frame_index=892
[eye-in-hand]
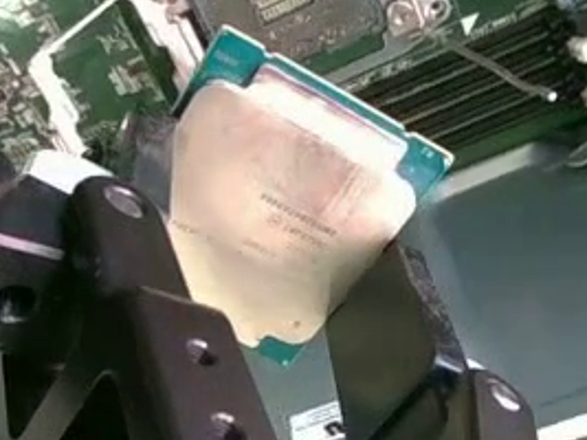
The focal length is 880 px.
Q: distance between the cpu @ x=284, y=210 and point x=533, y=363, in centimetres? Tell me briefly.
distance from the cpu @ x=284, y=210 to point x=533, y=363 is roughly 12.8 cm
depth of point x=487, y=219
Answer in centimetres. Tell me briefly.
From the lens, point x=487, y=219 is about 32.1 cm away.
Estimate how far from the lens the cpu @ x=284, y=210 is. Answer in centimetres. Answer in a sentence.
In this image, the depth of the cpu @ x=284, y=210 is roughly 14.6 cm.
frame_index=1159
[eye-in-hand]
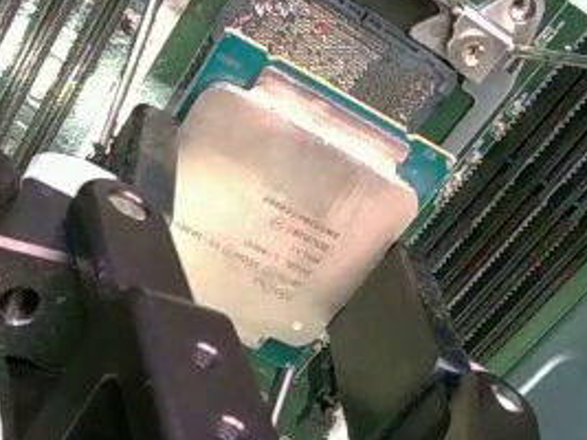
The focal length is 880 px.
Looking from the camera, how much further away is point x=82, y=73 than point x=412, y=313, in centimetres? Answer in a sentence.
Relative to the camera, point x=82, y=73 is deeper than point x=412, y=313 by 5.4 cm.
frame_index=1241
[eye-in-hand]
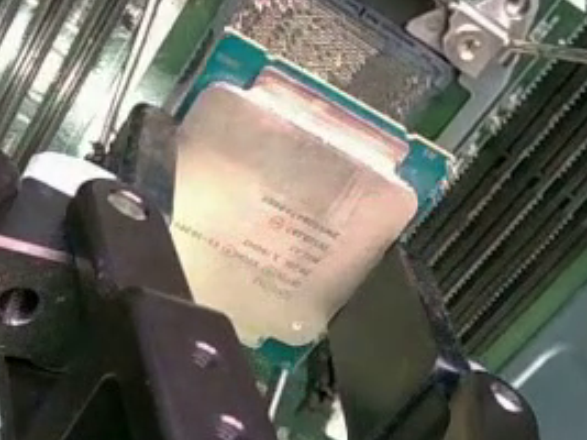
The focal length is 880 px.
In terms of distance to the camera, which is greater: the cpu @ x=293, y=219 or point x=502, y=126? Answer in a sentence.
Of the cpu @ x=293, y=219 and point x=502, y=126, the more remote from the camera is point x=502, y=126.
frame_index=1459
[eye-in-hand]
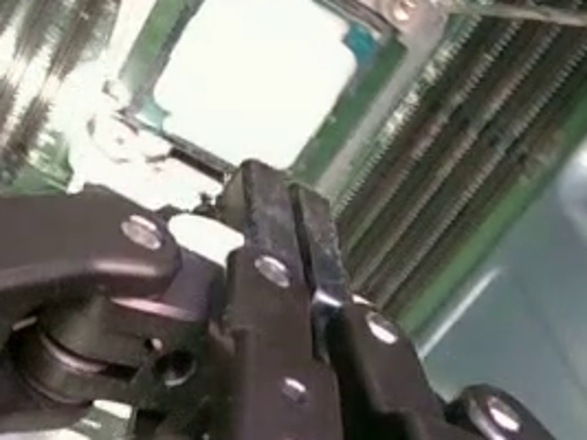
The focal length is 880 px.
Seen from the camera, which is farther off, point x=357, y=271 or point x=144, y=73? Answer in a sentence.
Checking point x=357, y=271 against point x=144, y=73, the farther from the camera turns out to be point x=357, y=271.
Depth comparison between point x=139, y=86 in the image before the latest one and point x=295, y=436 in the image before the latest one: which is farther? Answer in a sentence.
Of the two, point x=139, y=86 in the image before the latest one and point x=295, y=436 in the image before the latest one, the farther is point x=295, y=436 in the image before the latest one.
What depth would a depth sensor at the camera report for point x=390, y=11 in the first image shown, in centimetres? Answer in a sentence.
The depth of point x=390, y=11 in the first image shown is 30.9 cm.
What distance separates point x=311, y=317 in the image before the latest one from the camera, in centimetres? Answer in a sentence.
The camera sees point x=311, y=317 in the image before the latest one at a depth of 15.9 cm.
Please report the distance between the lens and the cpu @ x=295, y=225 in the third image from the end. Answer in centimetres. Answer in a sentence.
The estimated depth of the cpu @ x=295, y=225 in the third image from the end from the camera is 14.9 cm.
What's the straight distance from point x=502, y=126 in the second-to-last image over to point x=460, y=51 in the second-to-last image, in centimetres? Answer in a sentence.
A straight line from point x=502, y=126 in the second-to-last image to point x=460, y=51 in the second-to-last image would be 2.3 cm long.
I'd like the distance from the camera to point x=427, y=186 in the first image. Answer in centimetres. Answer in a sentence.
By my estimate, point x=427, y=186 in the first image is 14.8 cm from the camera.
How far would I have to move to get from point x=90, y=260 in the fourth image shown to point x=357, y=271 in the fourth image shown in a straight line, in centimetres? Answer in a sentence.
The distance separating point x=90, y=260 in the fourth image shown and point x=357, y=271 in the fourth image shown is roughly 17.7 cm.
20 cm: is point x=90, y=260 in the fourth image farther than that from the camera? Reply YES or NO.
NO.
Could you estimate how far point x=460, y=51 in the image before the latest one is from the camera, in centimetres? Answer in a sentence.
Point x=460, y=51 in the image before the latest one sits 19.7 cm from the camera.
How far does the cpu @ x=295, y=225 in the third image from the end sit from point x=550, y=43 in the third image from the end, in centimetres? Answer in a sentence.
A string stretched from point x=550, y=43 in the third image from the end to the cpu @ x=295, y=225 in the third image from the end would measure 8.4 cm.
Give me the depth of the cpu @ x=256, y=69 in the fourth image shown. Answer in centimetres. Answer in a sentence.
The camera is separated from the cpu @ x=256, y=69 in the fourth image shown by 23.3 cm.
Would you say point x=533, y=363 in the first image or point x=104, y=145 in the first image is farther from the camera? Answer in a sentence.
Of the pair point x=533, y=363 in the first image and point x=104, y=145 in the first image, the one farther out is point x=104, y=145 in the first image.
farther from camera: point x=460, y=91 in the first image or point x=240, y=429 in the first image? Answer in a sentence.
From the camera's viewpoint, the farther of point x=460, y=91 in the first image and point x=240, y=429 in the first image is point x=460, y=91 in the first image.
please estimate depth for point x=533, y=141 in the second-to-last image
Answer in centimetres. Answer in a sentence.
Point x=533, y=141 in the second-to-last image sits 21.1 cm from the camera.
